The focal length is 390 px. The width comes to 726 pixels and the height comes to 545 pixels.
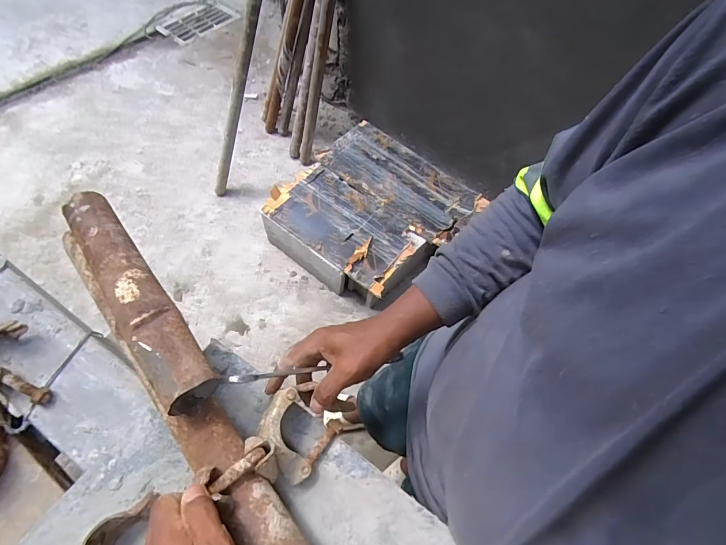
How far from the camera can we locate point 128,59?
217.9cm

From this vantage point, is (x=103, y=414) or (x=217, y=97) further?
(x=217, y=97)

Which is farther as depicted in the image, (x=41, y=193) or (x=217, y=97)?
(x=217, y=97)

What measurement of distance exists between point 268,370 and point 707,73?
1.377m

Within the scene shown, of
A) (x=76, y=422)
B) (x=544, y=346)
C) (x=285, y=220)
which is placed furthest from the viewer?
(x=285, y=220)

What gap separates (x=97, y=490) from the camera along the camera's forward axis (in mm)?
395

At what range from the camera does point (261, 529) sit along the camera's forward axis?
1.089ft

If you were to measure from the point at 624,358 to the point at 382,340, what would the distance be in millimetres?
229

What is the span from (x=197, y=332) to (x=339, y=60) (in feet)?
4.558

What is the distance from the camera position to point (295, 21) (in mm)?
1524

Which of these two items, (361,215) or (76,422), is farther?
(361,215)

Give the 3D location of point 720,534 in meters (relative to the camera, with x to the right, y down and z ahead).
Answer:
(0.139, 0.102, 0.155)

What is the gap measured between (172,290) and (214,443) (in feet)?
4.071

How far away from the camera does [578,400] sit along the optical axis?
224mm

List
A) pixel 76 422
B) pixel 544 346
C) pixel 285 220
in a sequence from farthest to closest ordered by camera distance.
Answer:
1. pixel 285 220
2. pixel 76 422
3. pixel 544 346

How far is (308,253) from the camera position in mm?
1386

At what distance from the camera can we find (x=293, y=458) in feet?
1.268

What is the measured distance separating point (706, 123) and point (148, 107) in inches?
92.73

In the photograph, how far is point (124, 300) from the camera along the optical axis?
37.7cm

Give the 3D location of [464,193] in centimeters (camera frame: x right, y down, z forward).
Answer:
(39.9, -31.4, 150.9)

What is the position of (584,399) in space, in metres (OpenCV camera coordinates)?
(0.124, 0.071, 0.220)

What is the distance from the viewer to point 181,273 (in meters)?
1.501

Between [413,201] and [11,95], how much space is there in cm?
226.1
